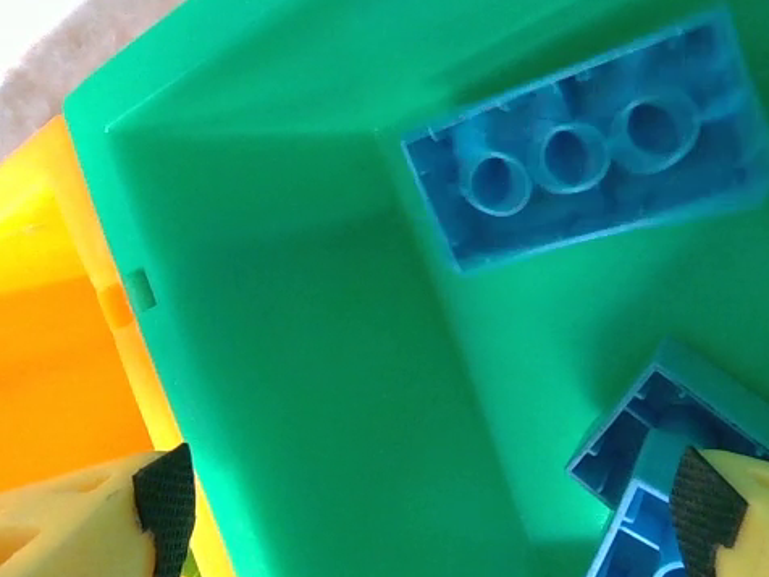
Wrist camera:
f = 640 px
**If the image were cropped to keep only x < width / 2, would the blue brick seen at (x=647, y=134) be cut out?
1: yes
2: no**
1: yes

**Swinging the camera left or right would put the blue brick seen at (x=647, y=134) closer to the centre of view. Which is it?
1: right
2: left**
1: right

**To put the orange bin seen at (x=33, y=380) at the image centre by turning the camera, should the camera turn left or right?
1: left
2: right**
1: left

